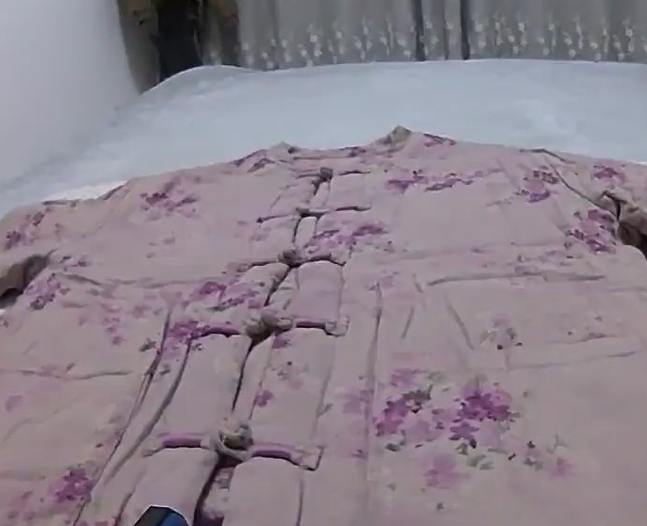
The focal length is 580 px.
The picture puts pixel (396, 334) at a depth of 36.3 centimeters.
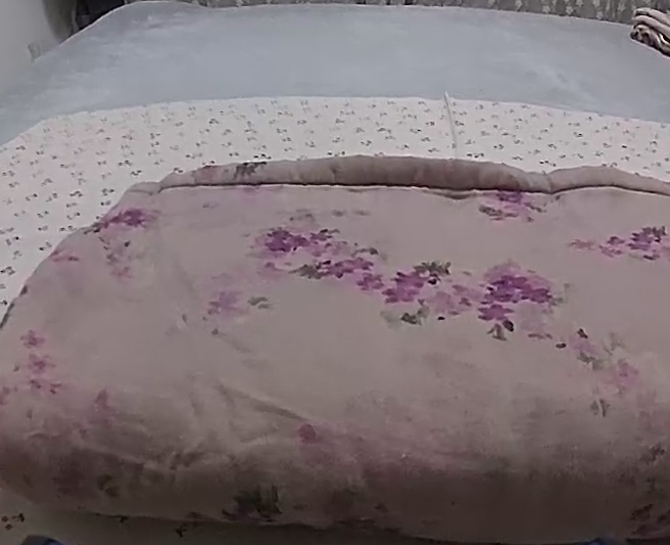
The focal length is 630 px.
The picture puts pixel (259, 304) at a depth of 29.4 centimeters.
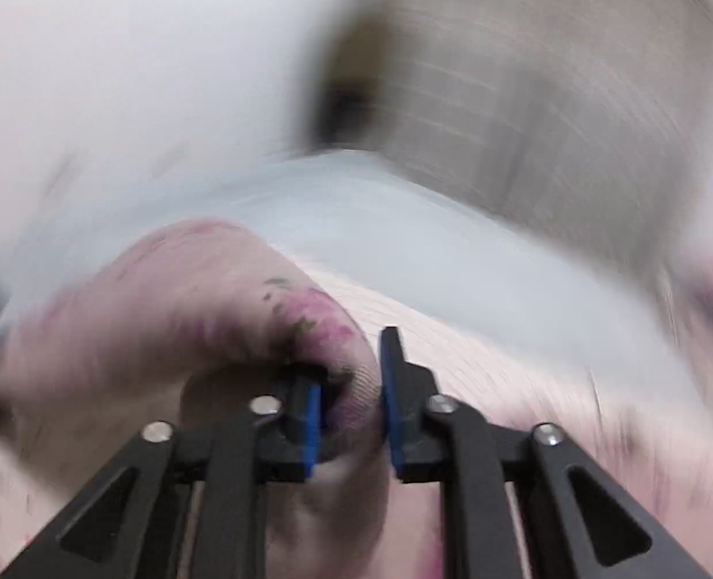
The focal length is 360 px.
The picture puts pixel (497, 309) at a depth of 53.6 centimeters.
